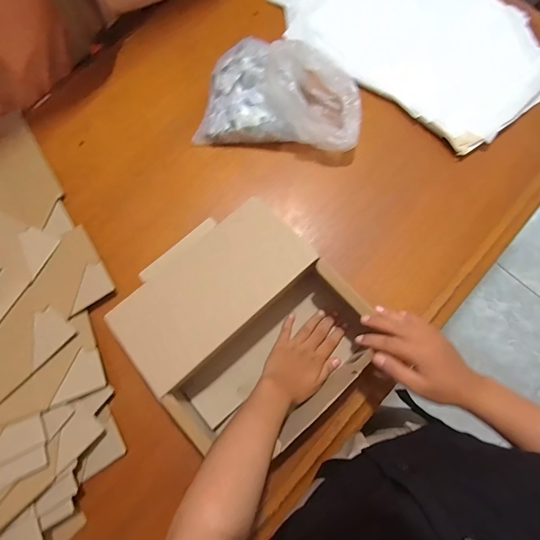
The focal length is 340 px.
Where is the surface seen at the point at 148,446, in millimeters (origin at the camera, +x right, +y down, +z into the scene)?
(-182, 265, 518)

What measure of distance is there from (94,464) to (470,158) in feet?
2.467

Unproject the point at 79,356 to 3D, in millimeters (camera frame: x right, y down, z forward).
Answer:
(-281, 127, 508)

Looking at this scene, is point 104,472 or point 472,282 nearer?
point 104,472

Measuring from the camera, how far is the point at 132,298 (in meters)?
0.460

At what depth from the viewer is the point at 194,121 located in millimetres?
636

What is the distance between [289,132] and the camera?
55.8cm

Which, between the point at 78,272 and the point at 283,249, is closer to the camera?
the point at 283,249

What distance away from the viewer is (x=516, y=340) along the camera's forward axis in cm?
125.2

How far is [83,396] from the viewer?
495 mm

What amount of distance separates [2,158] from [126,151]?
0.240 m

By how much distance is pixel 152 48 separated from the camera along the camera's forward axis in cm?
67.5

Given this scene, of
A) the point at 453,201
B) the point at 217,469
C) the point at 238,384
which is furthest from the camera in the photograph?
the point at 453,201

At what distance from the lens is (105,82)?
653 millimetres

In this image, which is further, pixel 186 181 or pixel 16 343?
pixel 186 181

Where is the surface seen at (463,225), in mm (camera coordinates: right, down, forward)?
(321, -73, 571)

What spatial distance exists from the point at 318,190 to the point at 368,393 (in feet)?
1.072

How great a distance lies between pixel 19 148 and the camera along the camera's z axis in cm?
65.5

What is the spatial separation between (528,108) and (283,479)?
28.98 inches

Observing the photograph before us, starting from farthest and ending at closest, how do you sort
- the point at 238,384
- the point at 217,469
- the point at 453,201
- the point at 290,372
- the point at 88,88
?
the point at 88,88, the point at 453,201, the point at 238,384, the point at 290,372, the point at 217,469

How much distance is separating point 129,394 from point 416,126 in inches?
25.31

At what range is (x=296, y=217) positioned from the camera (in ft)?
1.840

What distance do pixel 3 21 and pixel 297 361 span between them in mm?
653
